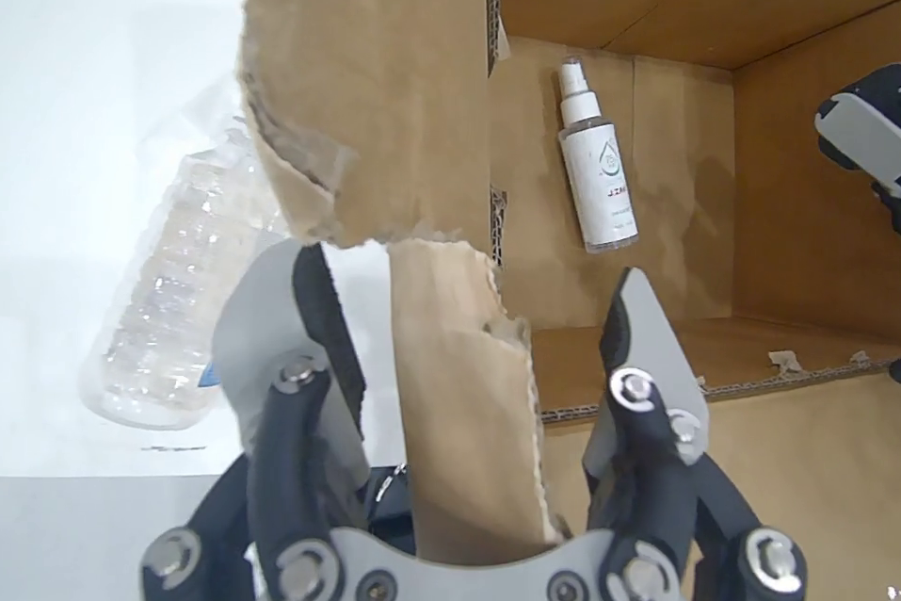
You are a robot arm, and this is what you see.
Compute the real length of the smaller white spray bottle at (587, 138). 14.9 cm.
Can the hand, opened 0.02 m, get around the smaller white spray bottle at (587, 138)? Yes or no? no
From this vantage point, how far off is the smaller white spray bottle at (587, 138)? Depth: 33.5 cm.
